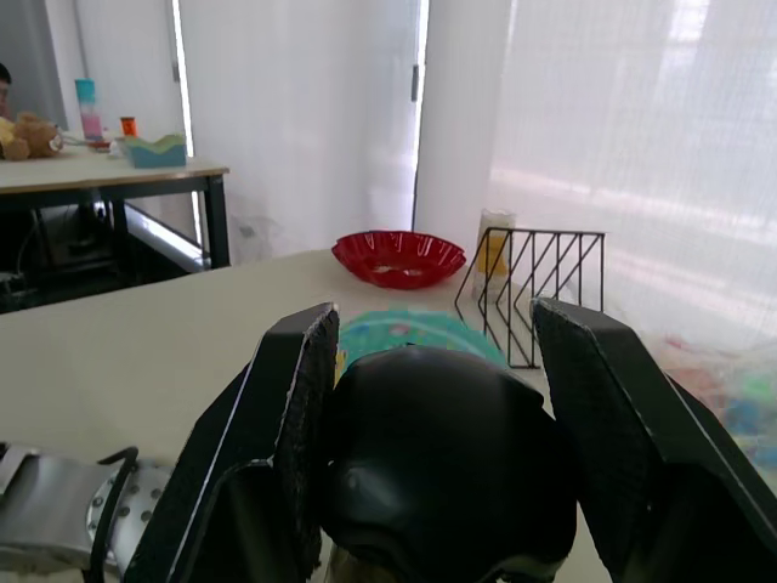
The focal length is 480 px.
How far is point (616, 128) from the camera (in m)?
0.767
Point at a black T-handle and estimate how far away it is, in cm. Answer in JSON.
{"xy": [443, 448], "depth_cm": 7.0}
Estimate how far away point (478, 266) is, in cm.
76.9
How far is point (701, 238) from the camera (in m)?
0.704
